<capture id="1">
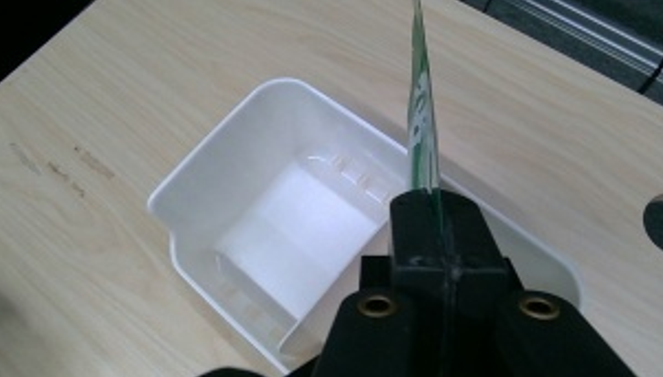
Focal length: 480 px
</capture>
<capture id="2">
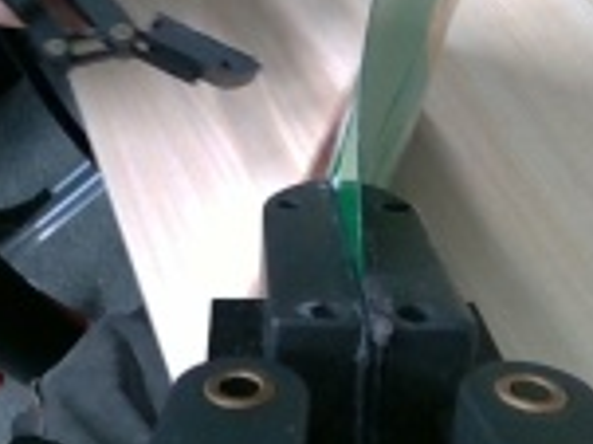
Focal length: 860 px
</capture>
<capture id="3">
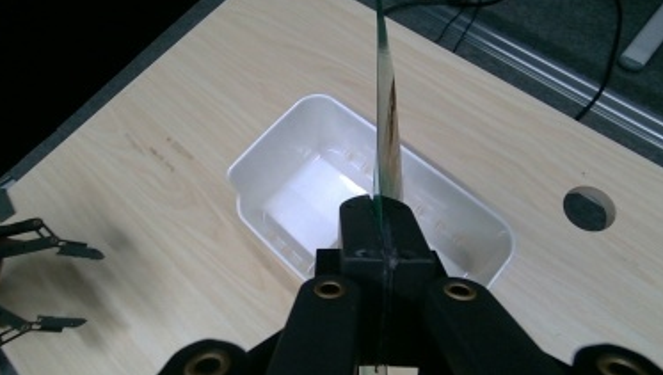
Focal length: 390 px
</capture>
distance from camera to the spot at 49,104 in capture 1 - 46 cm
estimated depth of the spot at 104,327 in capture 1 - 37 cm
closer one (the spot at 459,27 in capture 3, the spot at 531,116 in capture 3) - the spot at 531,116 in capture 3
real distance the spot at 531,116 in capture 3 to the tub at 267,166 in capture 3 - 30 cm
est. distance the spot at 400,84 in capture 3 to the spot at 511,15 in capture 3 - 104 cm
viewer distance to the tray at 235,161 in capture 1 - 33 cm
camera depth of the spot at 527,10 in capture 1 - 116 cm
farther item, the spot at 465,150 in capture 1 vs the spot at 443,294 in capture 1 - the spot at 465,150 in capture 1
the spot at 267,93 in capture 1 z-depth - 32 cm
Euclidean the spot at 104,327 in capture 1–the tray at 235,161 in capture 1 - 16 cm
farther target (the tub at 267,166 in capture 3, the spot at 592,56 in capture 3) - the spot at 592,56 in capture 3
